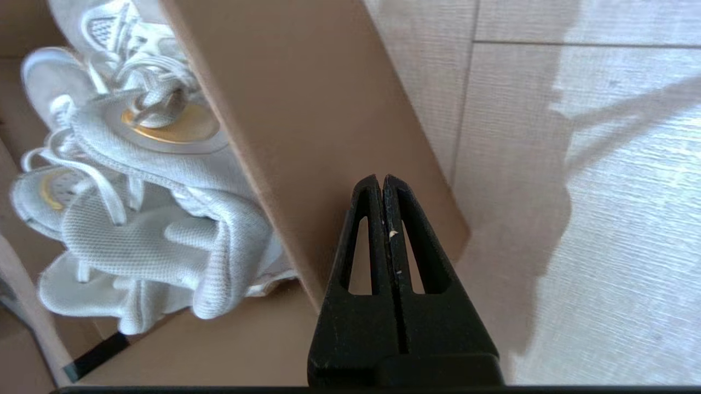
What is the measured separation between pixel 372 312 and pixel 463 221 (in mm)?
154

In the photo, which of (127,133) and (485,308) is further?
(485,308)

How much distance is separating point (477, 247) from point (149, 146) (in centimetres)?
18.6

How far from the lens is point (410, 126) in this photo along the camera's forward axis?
0.195 meters

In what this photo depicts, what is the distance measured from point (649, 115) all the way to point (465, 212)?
99mm

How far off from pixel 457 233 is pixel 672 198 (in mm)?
100

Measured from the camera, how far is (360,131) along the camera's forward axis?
0.153 meters

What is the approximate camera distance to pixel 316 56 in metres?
0.144

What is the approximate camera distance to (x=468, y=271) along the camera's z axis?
229 millimetres

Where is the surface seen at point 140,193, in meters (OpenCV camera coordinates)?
(-0.094, -0.002, 0.156)

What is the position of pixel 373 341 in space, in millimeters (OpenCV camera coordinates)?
(4, 29, 71)

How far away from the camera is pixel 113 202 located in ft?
0.500

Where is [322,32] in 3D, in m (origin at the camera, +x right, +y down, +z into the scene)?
(-0.013, -0.072, 0.152)

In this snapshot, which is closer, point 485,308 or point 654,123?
point 654,123

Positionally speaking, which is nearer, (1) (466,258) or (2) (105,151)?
(2) (105,151)

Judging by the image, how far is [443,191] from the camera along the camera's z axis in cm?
20.6

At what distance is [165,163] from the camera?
136 millimetres

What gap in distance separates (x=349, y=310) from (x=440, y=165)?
0.496 feet

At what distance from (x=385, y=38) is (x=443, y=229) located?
0.112 m

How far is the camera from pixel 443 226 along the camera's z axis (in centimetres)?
19.4

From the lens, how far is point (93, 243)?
0.148 meters
